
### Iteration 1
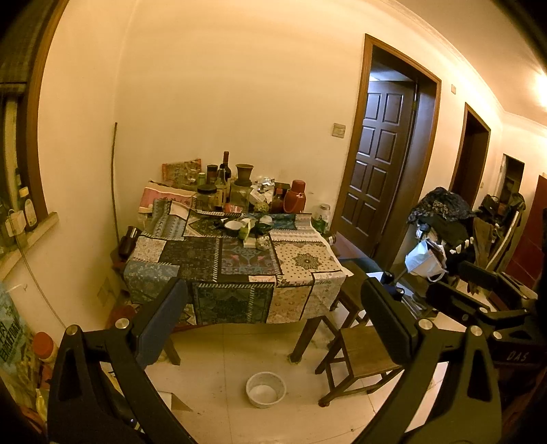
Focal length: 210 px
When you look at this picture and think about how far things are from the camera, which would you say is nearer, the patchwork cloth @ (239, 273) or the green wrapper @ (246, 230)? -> the patchwork cloth
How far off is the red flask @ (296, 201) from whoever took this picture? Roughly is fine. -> 96 cm
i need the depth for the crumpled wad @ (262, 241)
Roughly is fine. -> 74 cm

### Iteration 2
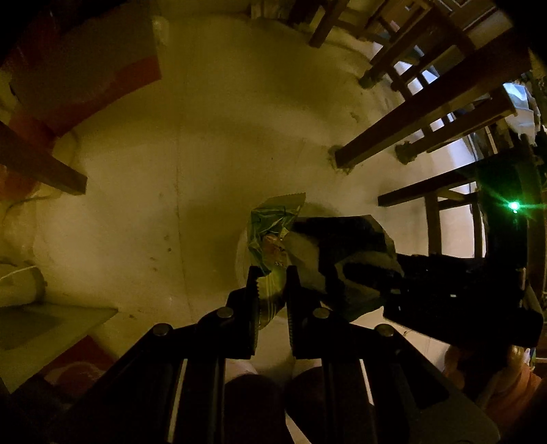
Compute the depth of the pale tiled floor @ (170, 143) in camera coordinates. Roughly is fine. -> 37 cm
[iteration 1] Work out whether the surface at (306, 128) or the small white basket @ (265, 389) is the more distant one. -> the surface at (306, 128)
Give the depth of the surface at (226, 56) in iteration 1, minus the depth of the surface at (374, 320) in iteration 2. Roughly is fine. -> 39 cm
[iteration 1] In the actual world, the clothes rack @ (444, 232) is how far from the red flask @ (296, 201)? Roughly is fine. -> 128 cm
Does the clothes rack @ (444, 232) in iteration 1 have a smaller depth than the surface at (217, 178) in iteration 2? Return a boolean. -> false
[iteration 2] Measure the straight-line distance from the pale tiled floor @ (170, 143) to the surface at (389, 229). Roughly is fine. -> 55 cm
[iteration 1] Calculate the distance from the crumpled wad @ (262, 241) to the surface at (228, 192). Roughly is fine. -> 40 cm
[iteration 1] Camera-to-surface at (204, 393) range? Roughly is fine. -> 72 cm
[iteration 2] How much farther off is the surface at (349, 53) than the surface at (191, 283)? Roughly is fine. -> 22 cm
